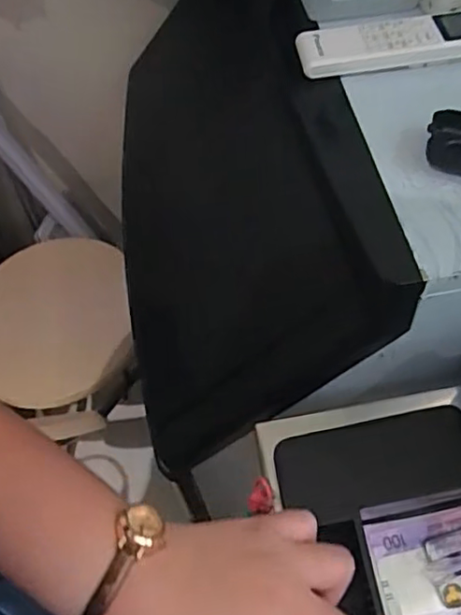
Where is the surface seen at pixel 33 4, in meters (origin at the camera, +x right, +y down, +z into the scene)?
(-0.295, -0.453, 0.867)

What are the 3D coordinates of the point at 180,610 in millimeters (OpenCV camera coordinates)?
(-21, 134, 290)

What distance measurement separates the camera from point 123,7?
875mm

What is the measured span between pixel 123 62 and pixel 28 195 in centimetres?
28.8

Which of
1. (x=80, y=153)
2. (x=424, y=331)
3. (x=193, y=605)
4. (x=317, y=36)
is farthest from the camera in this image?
(x=80, y=153)

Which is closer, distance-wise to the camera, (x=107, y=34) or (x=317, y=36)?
(x=317, y=36)

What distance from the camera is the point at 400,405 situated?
0.476m

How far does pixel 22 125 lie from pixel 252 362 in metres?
0.709

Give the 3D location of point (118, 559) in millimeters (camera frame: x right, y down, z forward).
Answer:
(-50, 113, 295)

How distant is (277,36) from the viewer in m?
0.783

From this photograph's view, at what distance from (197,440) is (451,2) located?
19.04 inches

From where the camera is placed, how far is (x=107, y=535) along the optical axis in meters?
0.298

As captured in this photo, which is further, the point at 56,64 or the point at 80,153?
the point at 80,153

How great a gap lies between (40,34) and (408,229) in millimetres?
773

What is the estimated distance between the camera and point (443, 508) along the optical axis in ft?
1.337

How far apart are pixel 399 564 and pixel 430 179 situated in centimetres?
26.0

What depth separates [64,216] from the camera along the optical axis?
108.2 cm

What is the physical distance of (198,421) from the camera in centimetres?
57.8

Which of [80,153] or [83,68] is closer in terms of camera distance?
[83,68]

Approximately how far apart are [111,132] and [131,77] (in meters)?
0.167

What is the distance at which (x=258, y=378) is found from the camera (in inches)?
20.58

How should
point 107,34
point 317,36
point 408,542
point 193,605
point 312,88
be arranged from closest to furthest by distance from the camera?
point 193,605, point 408,542, point 317,36, point 312,88, point 107,34

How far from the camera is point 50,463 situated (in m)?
0.313
